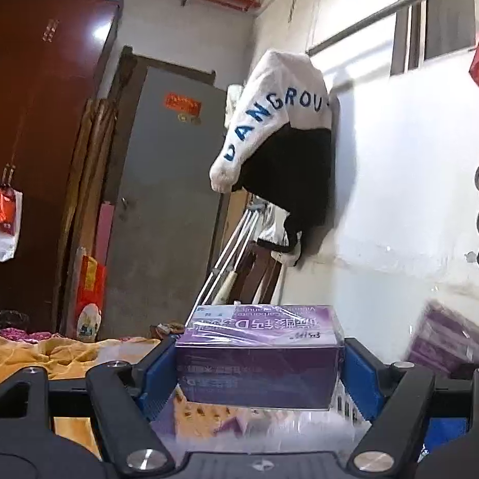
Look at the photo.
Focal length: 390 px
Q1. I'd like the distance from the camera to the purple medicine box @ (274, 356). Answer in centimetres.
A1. ~13.1 cm

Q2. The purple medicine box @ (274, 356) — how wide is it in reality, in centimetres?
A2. ~5.8 cm

